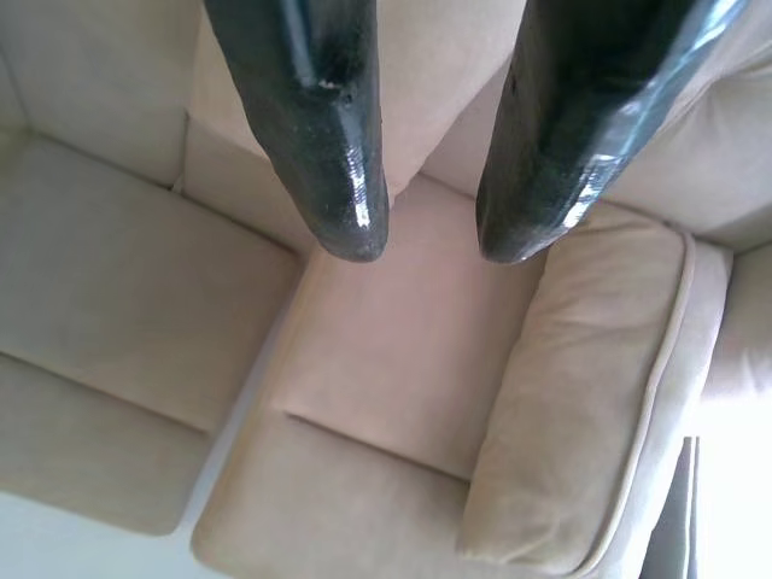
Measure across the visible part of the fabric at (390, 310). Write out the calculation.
Real size: about 32.7 cm
Opposite edges: (308, 282), (508, 351)
Size in pixels = sqrt((508 - 308)^2 + (351 - 282)^2) = 212 px
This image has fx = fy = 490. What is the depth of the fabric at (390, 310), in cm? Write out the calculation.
Distance = focal length * real size / size in pixels = 490 * 32.7 / 212 = 75.6 cm
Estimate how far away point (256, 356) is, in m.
0.989
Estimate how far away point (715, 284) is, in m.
0.711
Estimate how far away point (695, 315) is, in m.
0.687
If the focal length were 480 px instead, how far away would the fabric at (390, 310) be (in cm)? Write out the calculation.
Distance = focal length * real size / size in pixels = 480 * 32.7 / 212 = 74.0 cm
